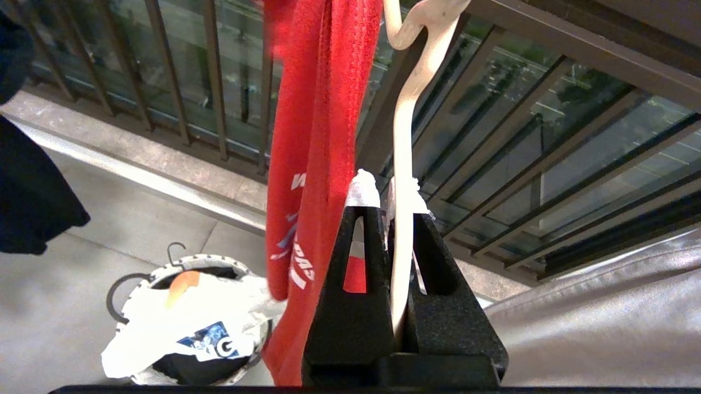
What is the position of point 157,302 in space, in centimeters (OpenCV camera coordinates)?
(-52.9, 28.7, 96.0)

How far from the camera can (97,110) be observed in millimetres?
1246

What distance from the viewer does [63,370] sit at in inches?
42.69

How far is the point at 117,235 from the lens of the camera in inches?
53.36

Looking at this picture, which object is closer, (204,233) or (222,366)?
(222,366)

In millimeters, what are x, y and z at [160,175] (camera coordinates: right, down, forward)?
(-659, -74, 1220)

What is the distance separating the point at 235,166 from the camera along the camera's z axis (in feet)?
3.946

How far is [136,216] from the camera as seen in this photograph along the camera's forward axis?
4.552 feet

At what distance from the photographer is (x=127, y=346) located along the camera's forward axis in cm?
85.2

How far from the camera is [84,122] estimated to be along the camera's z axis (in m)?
1.237

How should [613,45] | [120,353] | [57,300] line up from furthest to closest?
[57,300]
[120,353]
[613,45]

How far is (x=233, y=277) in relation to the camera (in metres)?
1.045

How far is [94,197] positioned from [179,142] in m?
0.483

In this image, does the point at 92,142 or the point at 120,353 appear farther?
the point at 92,142

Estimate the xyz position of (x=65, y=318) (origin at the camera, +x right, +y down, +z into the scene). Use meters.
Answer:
(-0.931, 0.394, 1.145)

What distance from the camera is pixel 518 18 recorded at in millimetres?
559

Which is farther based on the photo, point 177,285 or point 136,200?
point 136,200

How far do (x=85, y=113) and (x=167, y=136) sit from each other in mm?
301

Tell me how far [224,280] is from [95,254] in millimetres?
617

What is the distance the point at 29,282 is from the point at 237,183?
76.1 cm

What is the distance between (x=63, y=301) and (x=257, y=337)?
75.0cm

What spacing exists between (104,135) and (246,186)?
0.542 m

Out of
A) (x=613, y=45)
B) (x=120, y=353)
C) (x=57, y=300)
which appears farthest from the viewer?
(x=57, y=300)
